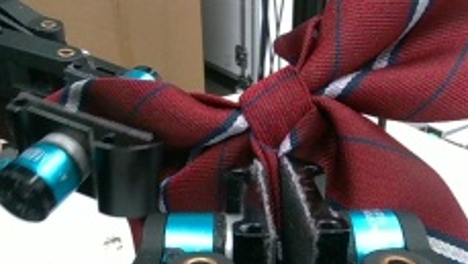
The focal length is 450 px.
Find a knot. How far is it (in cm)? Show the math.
Pixel: (276, 103)
Endpoints: (249, 131), (311, 94)
Span in the image = √((311 - 249)² + (131 - 94)²) = 72 px
Physical span ≈ 1.7 cm
Distance from the camera = focal length · physical span / span in the image = 450 · 1.7 / 72 = 10.6 cm
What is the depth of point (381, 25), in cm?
9.5
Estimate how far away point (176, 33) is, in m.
1.88
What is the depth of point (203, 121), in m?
0.10
